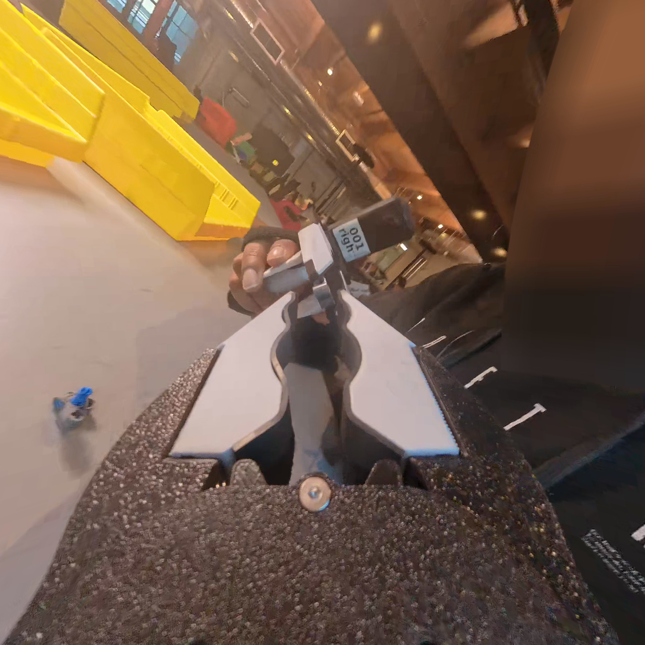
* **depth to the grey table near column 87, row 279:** 22 cm.
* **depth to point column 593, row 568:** 15 cm.
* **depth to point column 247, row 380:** 8 cm.
